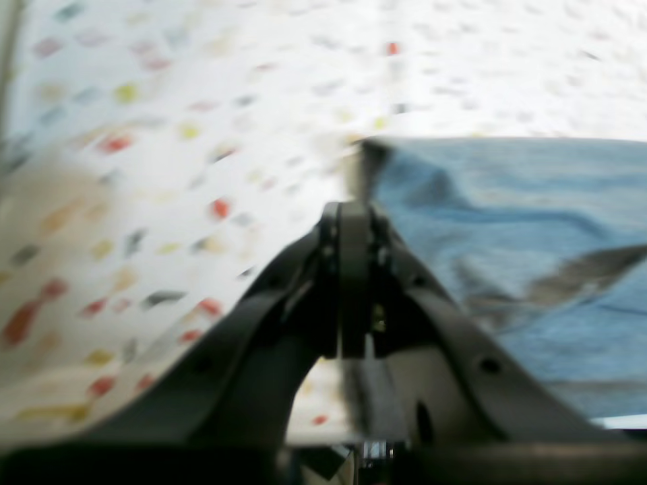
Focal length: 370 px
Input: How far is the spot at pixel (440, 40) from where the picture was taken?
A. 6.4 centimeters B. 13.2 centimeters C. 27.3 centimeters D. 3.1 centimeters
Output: C
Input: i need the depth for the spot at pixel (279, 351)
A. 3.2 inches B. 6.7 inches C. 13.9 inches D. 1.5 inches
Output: A
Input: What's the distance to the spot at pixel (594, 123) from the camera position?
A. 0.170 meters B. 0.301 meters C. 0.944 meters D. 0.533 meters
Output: B
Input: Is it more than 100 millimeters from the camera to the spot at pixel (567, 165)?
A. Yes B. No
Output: A
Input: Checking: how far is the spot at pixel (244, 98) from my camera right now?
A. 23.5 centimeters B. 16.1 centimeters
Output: A
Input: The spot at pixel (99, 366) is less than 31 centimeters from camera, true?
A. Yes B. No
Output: A
